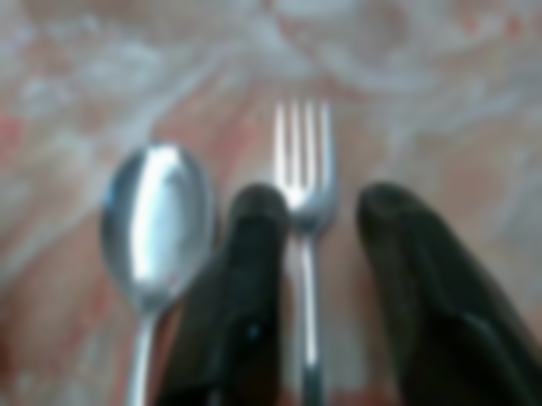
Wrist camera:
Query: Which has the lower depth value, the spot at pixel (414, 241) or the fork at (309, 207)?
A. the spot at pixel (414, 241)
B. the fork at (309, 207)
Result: A. the spot at pixel (414, 241)
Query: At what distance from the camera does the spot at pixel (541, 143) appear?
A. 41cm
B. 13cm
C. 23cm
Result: B. 13cm
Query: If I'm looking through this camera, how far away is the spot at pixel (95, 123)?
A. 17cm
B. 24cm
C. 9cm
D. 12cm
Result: A. 17cm
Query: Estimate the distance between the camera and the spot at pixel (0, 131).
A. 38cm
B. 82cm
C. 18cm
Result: C. 18cm
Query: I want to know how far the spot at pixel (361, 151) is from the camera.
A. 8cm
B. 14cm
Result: B. 14cm
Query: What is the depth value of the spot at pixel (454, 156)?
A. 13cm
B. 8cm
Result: A. 13cm
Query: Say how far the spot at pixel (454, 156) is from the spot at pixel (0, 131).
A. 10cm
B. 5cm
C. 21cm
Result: C. 21cm
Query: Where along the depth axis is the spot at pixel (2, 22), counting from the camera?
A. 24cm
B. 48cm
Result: A. 24cm
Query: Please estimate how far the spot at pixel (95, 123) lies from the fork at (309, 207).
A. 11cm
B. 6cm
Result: A. 11cm
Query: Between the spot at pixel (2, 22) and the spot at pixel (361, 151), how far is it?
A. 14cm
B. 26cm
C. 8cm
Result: B. 26cm
